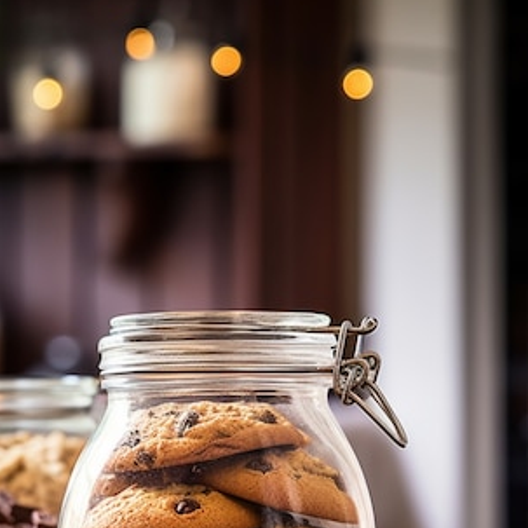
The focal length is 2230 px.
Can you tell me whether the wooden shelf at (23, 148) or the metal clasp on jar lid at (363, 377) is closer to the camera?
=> The metal clasp on jar lid sits closer.
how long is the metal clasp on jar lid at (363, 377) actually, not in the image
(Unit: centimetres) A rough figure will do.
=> I'd put the metal clasp on jar lid at (363, 377) at 6 centimetres.
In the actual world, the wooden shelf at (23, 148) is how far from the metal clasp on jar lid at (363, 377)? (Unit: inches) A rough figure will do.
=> About 80 inches, straight-line.
